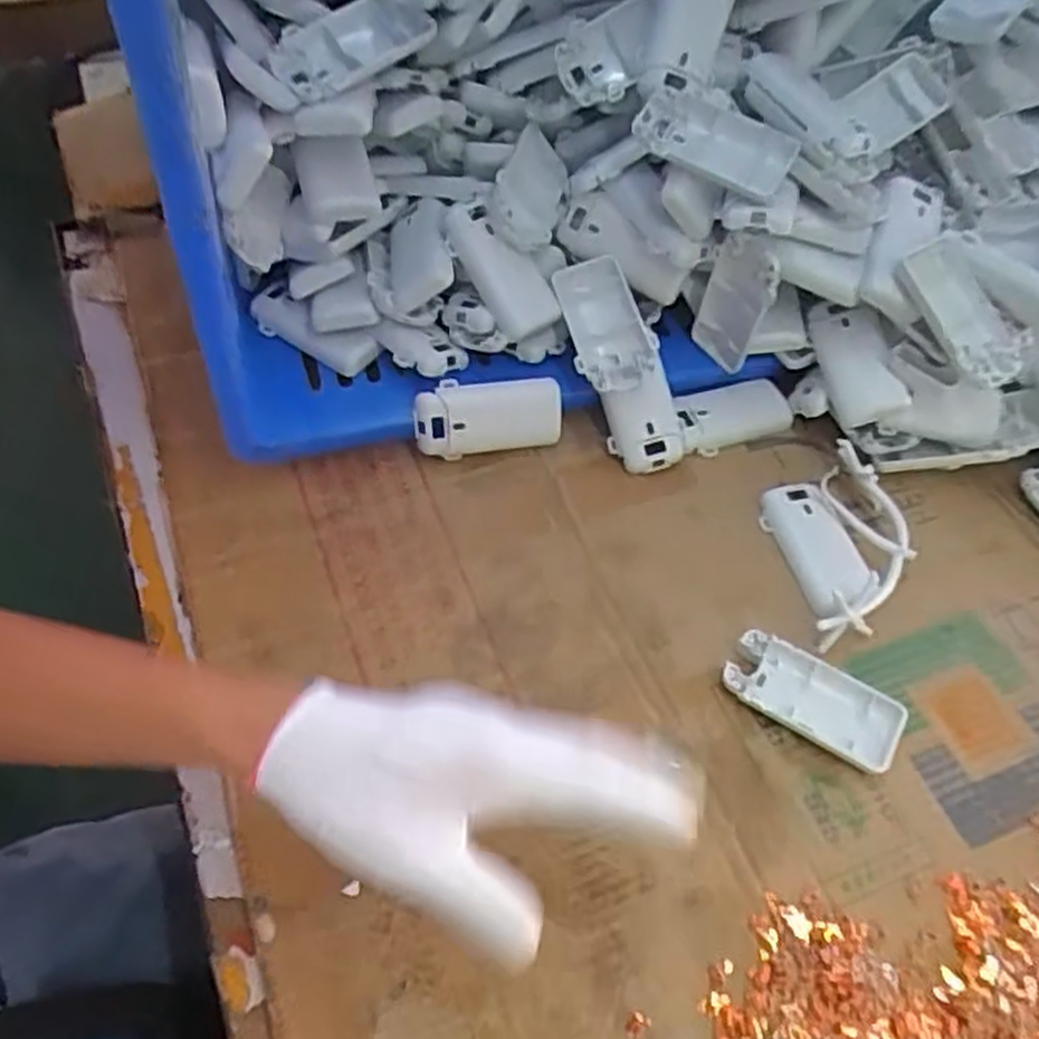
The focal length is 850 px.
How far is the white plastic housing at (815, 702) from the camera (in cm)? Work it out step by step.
Opposite edges: (725, 662), (895, 754)
Real span ≈ 10.7 cm
Apparent span = √((895 − 725)² + (754 − 662)²) = 193 px
Depth = focal length × real span / apparent span = 850 × 10.7 / 193 = 47.1 cm
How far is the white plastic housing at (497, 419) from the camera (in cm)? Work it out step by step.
Opposite edges: (413, 421), (562, 417)
Real span ≈ 9.7 cm
Apparent span = √((562 − 413)² + (421 − 417)²) = 149 px
Depth = focal length × real span / apparent span = 850 × 9.7 / 149 = 55.3 cm
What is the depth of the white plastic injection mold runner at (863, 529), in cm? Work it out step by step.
Opposite edges: (838, 439), (833, 646)
Real span ≈ 12.8 cm
Apparent span = √((838 − 833)² + (646 − 439)²) = 207 px
Depth = focal length × real span / apparent span = 850 × 12.8 / 207 = 52.6 cm
